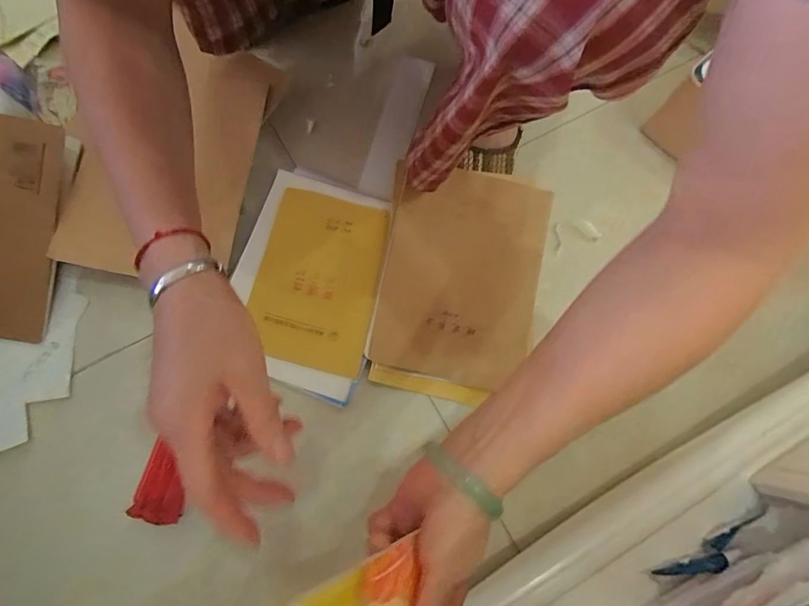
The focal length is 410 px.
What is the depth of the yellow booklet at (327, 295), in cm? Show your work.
Edges: (336, 197), (295, 365)
Physical span ≈ 21.1 cm
Span in the image = sqrt((336 - 295)^2 + (365 - 197)^2) = 173 px
Distance from the camera = focal length * physical span / span in the image = 410 * 21.1 / 173 = 50.0 cm
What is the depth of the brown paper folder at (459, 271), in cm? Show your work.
Edges: (476, 172), (436, 397)
Physical span ≈ 27.6 cm
Span in the image = sqrt((476 - 436)^2 + (397 - 172)^2) = 229 px
Distance from the camera = focal length * physical span / span in the image = 410 * 27.6 / 229 = 49.4 cm
